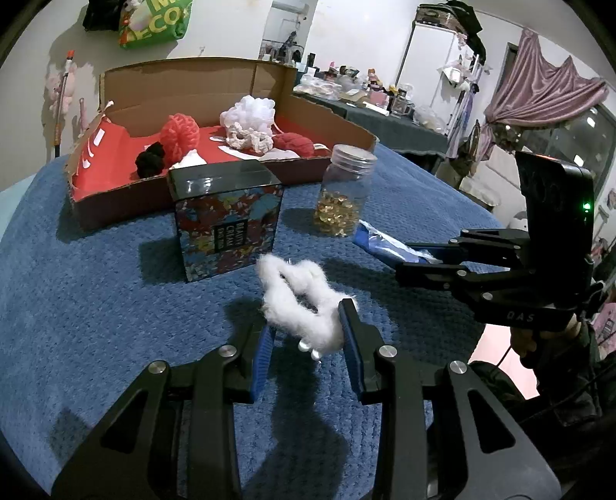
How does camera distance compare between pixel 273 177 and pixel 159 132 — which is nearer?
pixel 273 177

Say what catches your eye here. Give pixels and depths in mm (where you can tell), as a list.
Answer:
- white fluffy scrunchie (298,298)
- patterned box (227,219): 134 mm

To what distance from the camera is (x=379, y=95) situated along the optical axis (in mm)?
1337

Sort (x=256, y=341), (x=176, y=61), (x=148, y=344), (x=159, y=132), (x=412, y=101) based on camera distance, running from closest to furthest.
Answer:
1. (x=256, y=341)
2. (x=148, y=344)
3. (x=176, y=61)
4. (x=159, y=132)
5. (x=412, y=101)

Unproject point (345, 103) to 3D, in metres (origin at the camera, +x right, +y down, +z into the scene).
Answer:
(0.196, -0.691, 0.999)

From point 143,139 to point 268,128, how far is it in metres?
0.222

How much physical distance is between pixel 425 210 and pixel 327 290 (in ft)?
0.841

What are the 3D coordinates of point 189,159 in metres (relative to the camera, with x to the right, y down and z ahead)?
(-0.124, -0.093, 0.221)

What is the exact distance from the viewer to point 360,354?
0.076 m

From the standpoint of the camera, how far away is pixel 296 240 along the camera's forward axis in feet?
0.665

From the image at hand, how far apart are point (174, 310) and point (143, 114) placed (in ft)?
1.199

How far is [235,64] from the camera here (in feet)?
1.065

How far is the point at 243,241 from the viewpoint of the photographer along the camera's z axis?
0.154m

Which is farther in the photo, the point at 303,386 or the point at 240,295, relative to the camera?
the point at 240,295

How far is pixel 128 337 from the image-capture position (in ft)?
0.338

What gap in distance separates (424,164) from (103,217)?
1.962 metres

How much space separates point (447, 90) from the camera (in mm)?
1410

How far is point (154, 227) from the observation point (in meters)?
0.173
